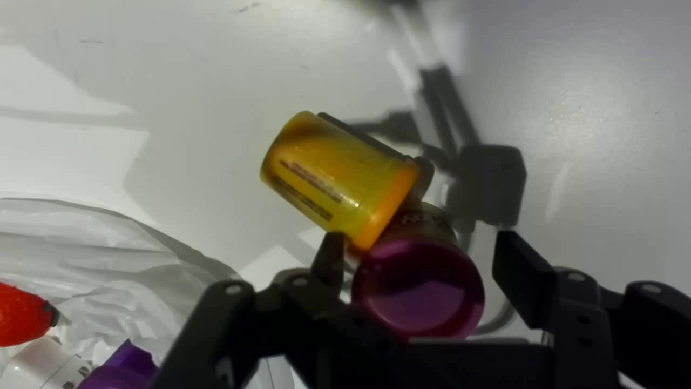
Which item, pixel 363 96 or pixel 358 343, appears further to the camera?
pixel 363 96

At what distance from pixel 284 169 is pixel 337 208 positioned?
0.097ft

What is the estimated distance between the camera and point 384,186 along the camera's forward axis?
0.15 m

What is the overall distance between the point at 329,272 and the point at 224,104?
0.366 feet

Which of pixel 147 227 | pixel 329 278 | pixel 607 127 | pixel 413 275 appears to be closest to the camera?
pixel 329 278

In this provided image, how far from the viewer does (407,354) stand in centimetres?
8.3

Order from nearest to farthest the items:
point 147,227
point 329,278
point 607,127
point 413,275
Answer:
point 329,278 < point 413,275 < point 607,127 < point 147,227

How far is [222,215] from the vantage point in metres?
0.22

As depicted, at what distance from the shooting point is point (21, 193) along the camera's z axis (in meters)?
0.23

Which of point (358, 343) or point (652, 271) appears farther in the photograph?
point (652, 271)

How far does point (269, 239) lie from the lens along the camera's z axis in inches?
8.62

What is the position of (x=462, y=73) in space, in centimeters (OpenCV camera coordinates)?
(5.0, -5.3, 17.1)

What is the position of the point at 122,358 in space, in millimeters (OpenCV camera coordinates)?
(-123, 88, 216)

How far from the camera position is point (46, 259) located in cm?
20.4

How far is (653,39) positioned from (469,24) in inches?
2.78

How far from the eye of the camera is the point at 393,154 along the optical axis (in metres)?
0.19

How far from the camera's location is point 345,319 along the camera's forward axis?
0.10 metres

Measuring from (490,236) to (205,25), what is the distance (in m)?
0.17

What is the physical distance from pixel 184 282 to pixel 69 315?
0.193ft

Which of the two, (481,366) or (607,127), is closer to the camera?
(481,366)

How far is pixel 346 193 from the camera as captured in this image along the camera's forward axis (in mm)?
155

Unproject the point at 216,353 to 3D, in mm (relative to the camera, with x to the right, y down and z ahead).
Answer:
(-30, 35, 90)
